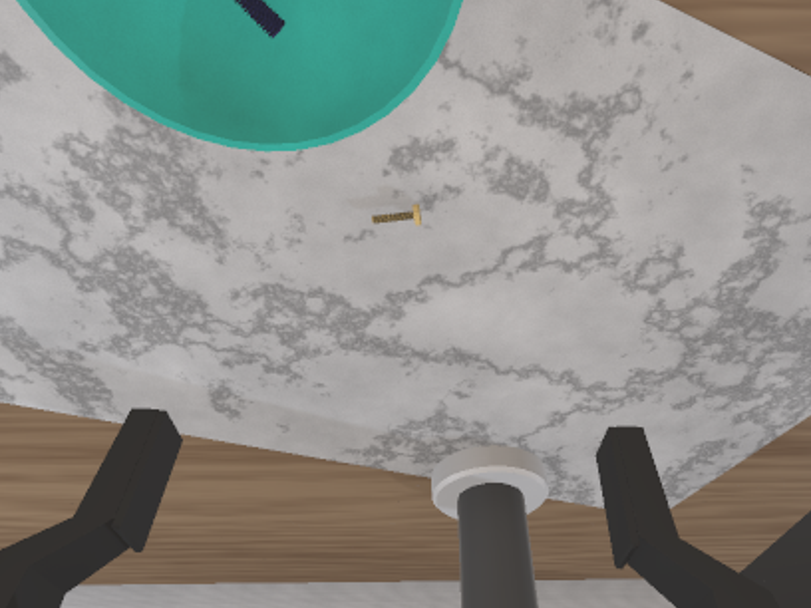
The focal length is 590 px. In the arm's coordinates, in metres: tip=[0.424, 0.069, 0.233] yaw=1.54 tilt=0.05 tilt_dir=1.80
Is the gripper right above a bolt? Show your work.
Bolt: at (400, 217)
Spot straight below the gripper: (400, 122)
Error right in the image ≈ -0.002 m
Error up in the image ≈ -0.043 m
Image right, in the arm's axes = (cos(yaw), sin(yaw)) = (cos(1.54), sin(1.54)) = (0.031, 1.000)
Image up, in the arm's axes = (-sin(yaw), cos(yaw)) = (-1.000, 0.031)
Move = error right × image right + error up × image up = -0.002 × (0.031, 1.000) + (-0.043) × (-1.000, 0.031) = (0.043, -0.003) m
Goal = tip + move = (0.424, 0.069) + (0.043, -0.003) = (0.467, 0.066) m
Length of the move = √(0.043² + (-0.003)²) = 0.043 m
Lined up (within 0.02 m)? 0.043 ≥ 0.02, so no
